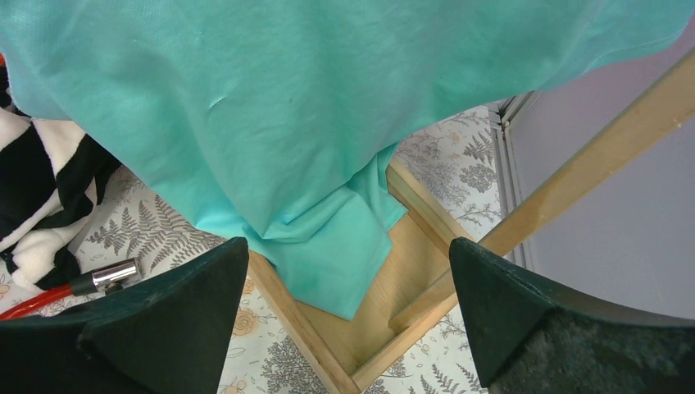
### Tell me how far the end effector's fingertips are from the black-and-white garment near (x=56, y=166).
around 35.7cm

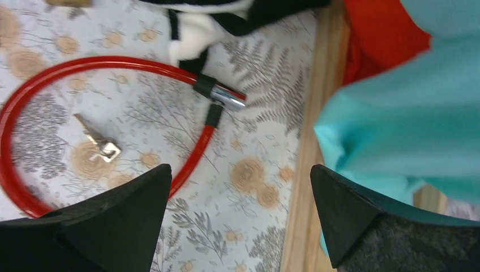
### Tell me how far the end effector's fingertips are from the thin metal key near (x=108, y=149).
around 17.1cm

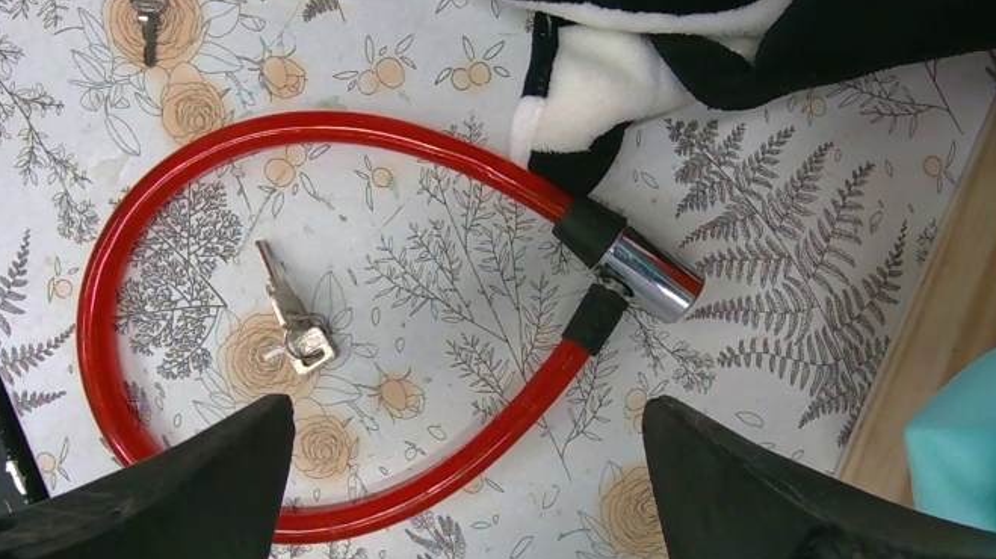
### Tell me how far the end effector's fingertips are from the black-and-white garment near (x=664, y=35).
around 15.6cm

